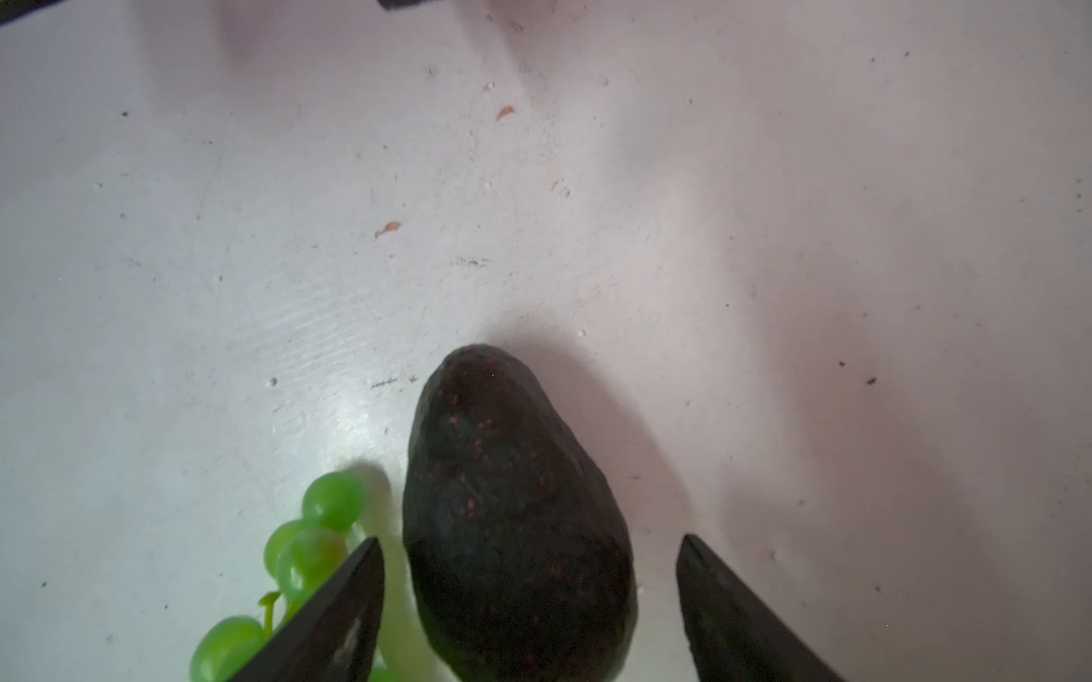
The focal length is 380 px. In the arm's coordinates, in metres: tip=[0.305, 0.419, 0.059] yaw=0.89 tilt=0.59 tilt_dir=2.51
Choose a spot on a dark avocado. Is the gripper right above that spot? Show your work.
Dark avocado: at (513, 518)
Where the gripper would land: (531, 554)
Error right in the picture ≈ -0.004 m
Error up in the picture ≈ 0.012 m
Picture right, in the arm's axes = (cos(yaw), sin(yaw)) = (cos(0.89), sin(0.89)) = (0.629, 0.777)
Picture up, in the arm's axes = (-sin(yaw), cos(yaw)) = (-0.777, 0.629)
Move = error right × picture right + error up × picture up = -0.004 × (0.629, 0.777) + 0.012 × (-0.777, 0.629) = (-0.012, 0.004) m
New position = tip + move = (0.305, 0.419) + (-0.012, 0.004) = (0.293, 0.423) m
Distance to move = √((-0.012)² + 0.004²) = 0.013 m
Lined up (within 0.02 m)? 0.013 < 0.02, so yes
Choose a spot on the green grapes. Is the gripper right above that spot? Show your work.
Green grapes: at (319, 532)
Where the gripper would land: (531, 554)
Error right in the picture ≈ -0.062 m
Error up in the picture ≈ 0.000 m
Picture right, in the arm's axes = (cos(yaw), sin(yaw)) = (cos(0.89), sin(0.89)) = (0.629, 0.777)
Picture up, in the arm's axes = (-sin(yaw), cos(yaw)) = (-0.777, 0.629)
Move = error right × picture right + error up × picture up = -0.062 × (0.629, 0.777) + 0.000 × (-0.777, 0.629) = (-0.039, -0.048) m
New position = tip + move = (0.305, 0.419) + (-0.039, -0.048) = (0.266, 0.371) m
Distance to move = √((-0.039)² + (-0.048)²) = 0.062 m
Lined up (within 0.02 m)? 0.062 ≥ 0.02, so no
